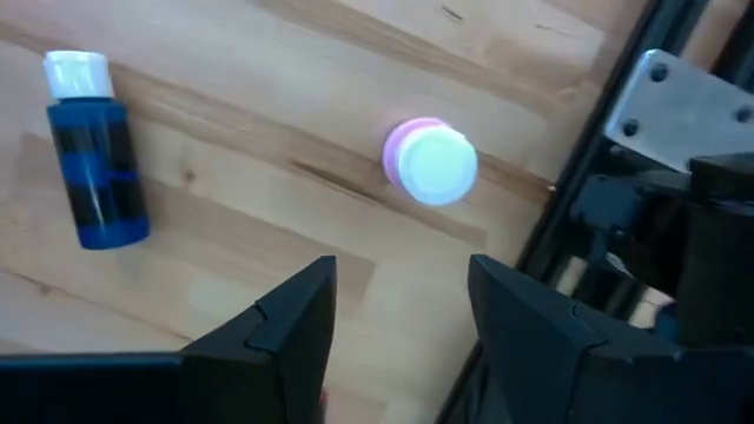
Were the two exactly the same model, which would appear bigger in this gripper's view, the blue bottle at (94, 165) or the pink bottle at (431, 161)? the pink bottle
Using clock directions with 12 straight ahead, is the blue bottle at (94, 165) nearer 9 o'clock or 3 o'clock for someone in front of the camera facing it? 3 o'clock
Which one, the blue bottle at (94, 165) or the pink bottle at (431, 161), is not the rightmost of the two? the blue bottle
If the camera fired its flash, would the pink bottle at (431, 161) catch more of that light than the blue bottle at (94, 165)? yes
